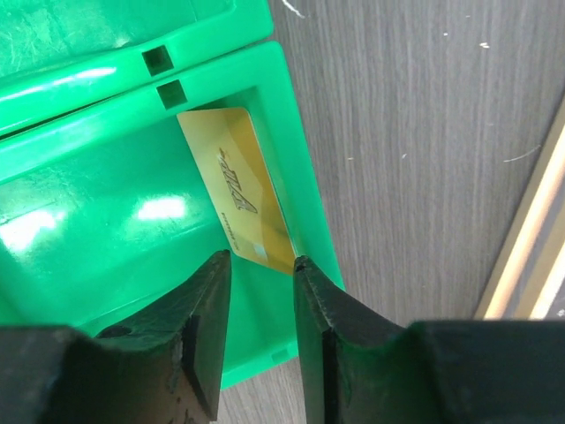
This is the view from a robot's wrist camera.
Q: Depth estimate for the gold credit card at (237, 182), please.
A: 16.2cm
Q: Length of the straight line joining the gold credit card at (237, 182) and the green bin at (32, 111)?
A: 8.1cm
Q: For this image, determine the depth of pixel (99, 190).
A: 18.5cm
Q: Which is closer: the green bin at (32, 111), pixel (12, 214)?
A: the green bin at (32, 111)
Q: How far from the camera would you say pixel (250, 193) is?
A: 15.7cm
Q: Estimate depth: pixel (344, 197).
A: 23.5cm
Q: What depth does the camera see pixel (248, 264) at?
A: 20.0cm
